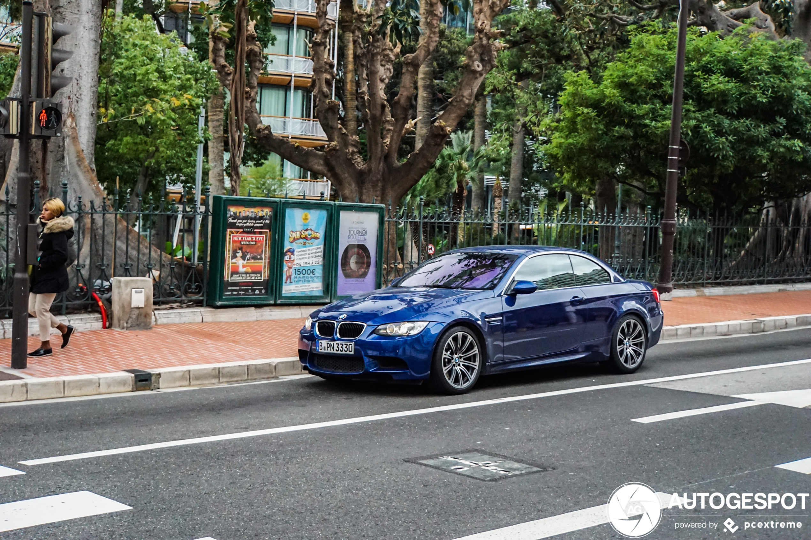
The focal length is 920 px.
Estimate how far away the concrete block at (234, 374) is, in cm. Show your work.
Opposite edges: (219, 373), (247, 371)
Real size ≈ 30.0 cm
Size in pixels = sqrt((247 - 219)^2 + (373 - 371)^2) = 28 px
Distance = focal length * real size / size in pixels = 920 * 30.0 / 28 = 985.7 cm
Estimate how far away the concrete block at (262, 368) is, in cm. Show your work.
Opposite edges: (247, 370), (274, 367)
Real size ≈ 30.7 cm
Size in pixels = sqrt((274 - 247)^2 + (370 - 367)^2) = 27 px
Distance = focal length * real size / size in pixels = 920 * 30.7 / 27 = 1046.1 cm
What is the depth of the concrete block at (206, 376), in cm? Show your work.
Opposite edges: (189, 376), (218, 373)
Real size ≈ 30.6 cm
Size in pixels = sqrt((218 - 189)^2 + (376 - 373)^2) = 29 px
Distance = focal length * real size / size in pixels = 920 * 30.6 / 29 = 970.8 cm
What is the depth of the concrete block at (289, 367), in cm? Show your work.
Opposite edges: (275, 375), (307, 372)
Real size ≈ 36.6 cm
Size in pixels = sqrt((307 - 275)^2 + (375 - 372)^2) = 32 px
Distance = focal length * real size / size in pixels = 920 * 36.6 / 32 = 1052.2 cm
